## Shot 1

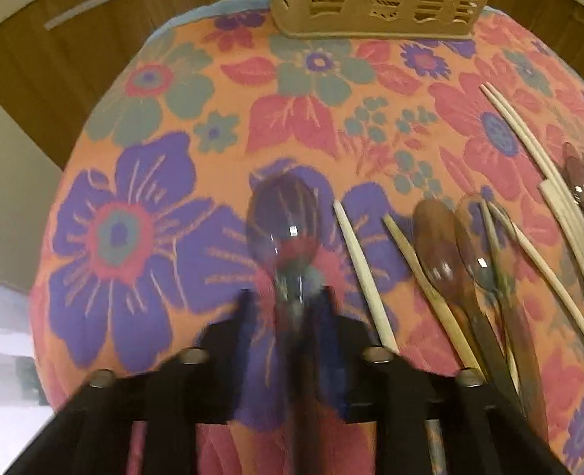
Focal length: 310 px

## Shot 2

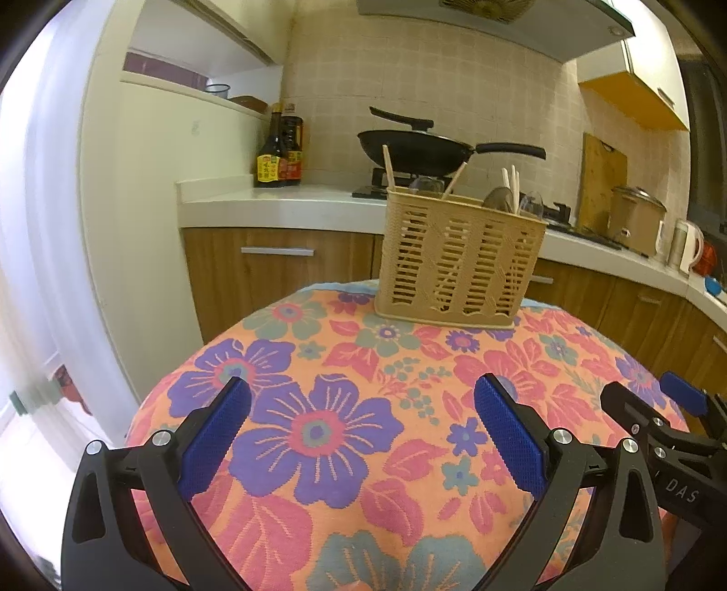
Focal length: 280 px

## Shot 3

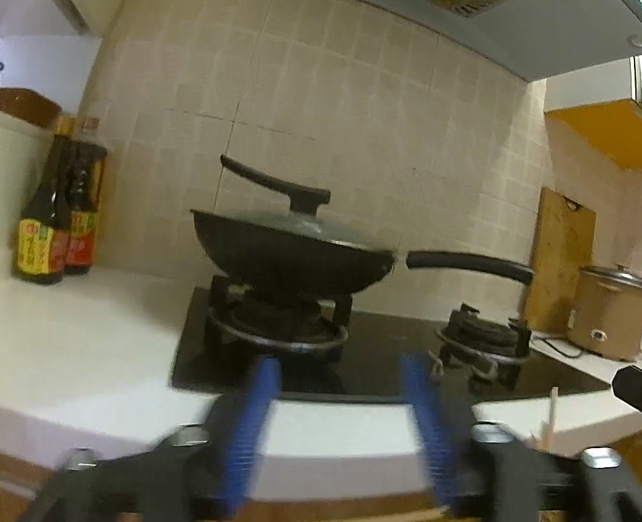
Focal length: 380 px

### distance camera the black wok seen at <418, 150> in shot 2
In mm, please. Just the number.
575

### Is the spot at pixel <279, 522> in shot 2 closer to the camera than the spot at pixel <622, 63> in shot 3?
yes

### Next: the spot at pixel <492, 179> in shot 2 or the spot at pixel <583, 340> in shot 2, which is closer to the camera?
spot at pixel <583, 340> in shot 2

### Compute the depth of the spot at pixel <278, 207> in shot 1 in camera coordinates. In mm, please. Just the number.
145

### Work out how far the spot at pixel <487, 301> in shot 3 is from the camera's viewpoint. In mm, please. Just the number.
1024

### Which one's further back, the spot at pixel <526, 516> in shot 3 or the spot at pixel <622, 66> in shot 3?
spot at pixel <622, 66> in shot 3

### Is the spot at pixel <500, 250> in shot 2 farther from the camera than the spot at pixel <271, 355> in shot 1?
yes

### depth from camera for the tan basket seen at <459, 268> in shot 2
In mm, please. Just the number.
292

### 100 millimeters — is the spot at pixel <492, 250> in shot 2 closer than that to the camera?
no

